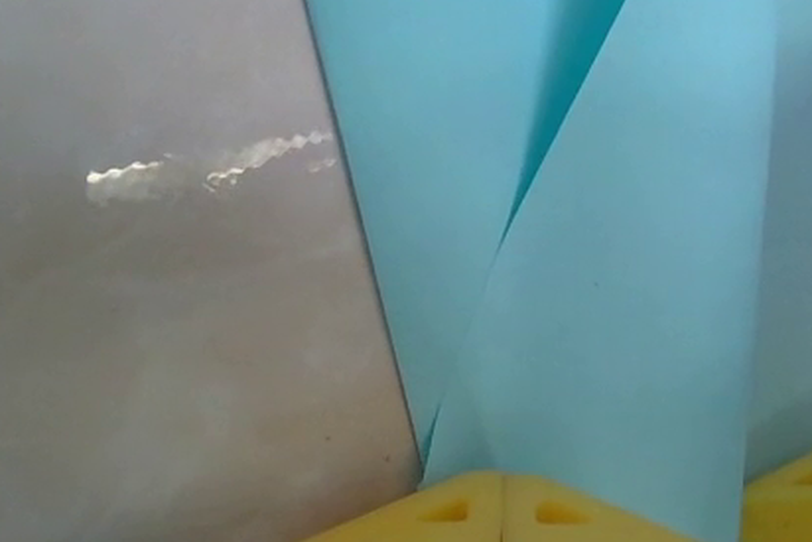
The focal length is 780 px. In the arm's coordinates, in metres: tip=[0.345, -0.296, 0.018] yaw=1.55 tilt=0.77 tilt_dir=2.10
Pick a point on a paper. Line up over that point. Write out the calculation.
Paper: at (564, 109)
Spot straight below the gripper: (487, 503)
Offset right in the picture ≈ 0.010 m
Offset up in the picture ≈ 0.049 m
Picture right, in the arm's axes = (cos(yaw), sin(yaw)) = (cos(1.55), sin(1.55)) = (0.021, 1.000)
Picture up, in the arm's axes = (-sin(yaw), cos(yaw)) = (-1.000, 0.021)
Move = offset right × picture right + offset up × picture up = 0.010 × (0.021, 1.000) + 0.049 × (-1.000, 0.021) = (-0.049, 0.011) m
Target = tip + move = (0.345, -0.296) + (-0.049, 0.011) = (0.296, -0.285) m
Distance to move = √((-0.049)² + 0.011²) = 0.050 m
Lined up already (within 0.02 m)? 0.050 ≥ 0.02, so no
